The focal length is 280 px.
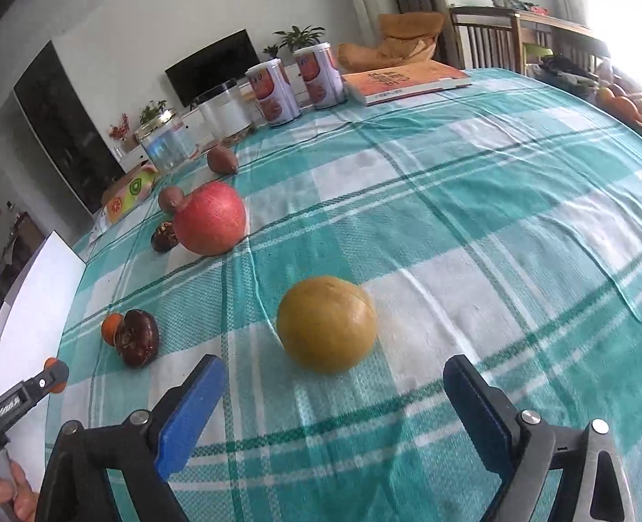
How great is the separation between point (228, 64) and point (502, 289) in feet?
9.526

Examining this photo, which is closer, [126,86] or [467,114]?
[467,114]

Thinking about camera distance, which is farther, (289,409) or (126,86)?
(126,86)

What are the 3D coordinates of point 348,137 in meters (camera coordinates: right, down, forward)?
(0.033, -0.155, 0.332)

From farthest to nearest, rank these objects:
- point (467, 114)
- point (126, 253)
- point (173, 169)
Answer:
point (173, 169)
point (126, 253)
point (467, 114)

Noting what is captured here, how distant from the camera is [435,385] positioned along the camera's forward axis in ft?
0.393

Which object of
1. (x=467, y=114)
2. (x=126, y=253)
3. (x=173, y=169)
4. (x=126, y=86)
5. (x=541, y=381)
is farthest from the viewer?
(x=126, y=86)

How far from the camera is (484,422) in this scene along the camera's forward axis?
0.215ft

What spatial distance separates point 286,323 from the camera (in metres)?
0.127

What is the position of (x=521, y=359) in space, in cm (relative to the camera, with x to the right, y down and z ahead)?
(10.2, 4.9, 11.1)

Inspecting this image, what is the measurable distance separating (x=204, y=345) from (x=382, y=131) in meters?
0.303

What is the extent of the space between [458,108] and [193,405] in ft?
1.391

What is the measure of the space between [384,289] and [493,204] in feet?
0.371

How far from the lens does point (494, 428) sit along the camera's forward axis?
0.059m

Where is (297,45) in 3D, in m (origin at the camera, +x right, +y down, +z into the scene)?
(-0.243, -1.991, 2.048)

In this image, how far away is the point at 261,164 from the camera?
1.177 feet

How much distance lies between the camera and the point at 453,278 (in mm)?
158

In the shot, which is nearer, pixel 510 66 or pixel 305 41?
pixel 510 66

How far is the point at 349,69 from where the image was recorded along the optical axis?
5.107 feet

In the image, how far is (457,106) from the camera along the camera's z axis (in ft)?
1.059

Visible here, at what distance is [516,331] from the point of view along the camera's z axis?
0.121 m

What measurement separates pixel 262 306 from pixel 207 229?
0.268 ft

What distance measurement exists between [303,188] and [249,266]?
0.334 ft
